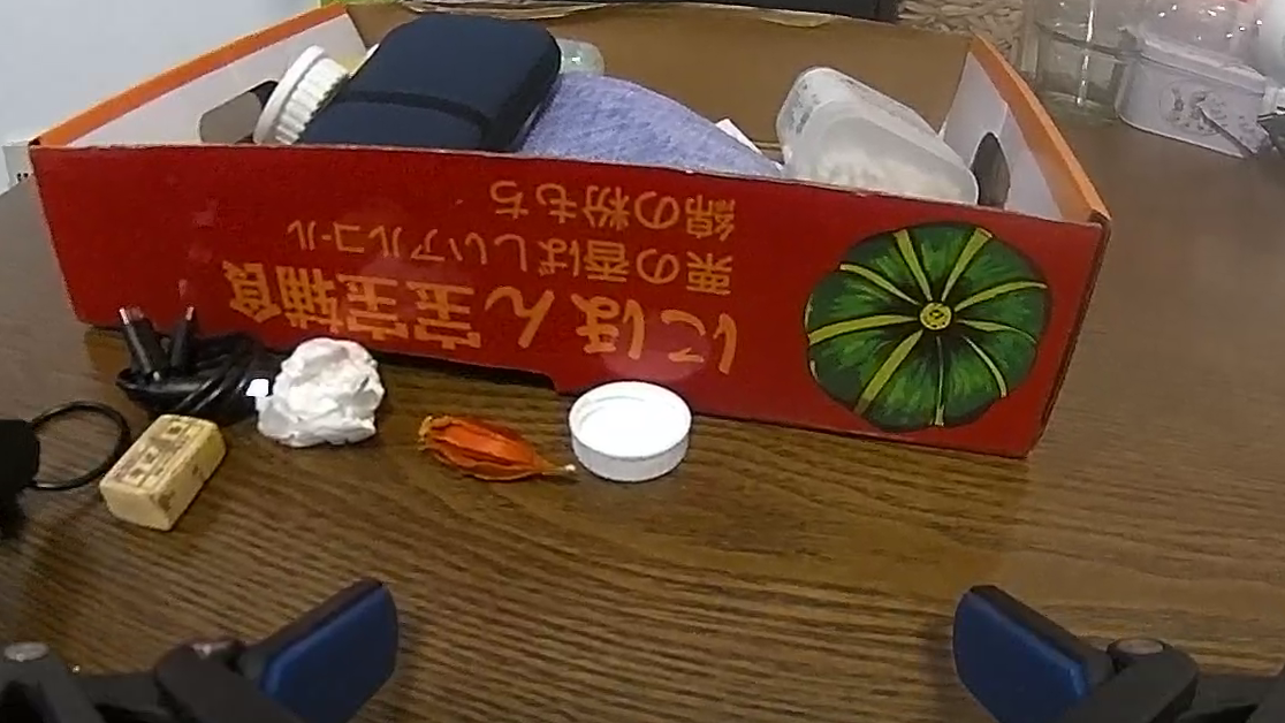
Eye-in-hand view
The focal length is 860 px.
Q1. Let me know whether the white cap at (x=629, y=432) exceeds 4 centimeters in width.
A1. No.

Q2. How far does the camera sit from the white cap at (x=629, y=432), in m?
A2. 0.211 meters.

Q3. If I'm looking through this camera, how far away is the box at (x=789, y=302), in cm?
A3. 20.3 centimeters.

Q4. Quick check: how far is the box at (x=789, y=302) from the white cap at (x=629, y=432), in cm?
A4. 5.0 centimeters.

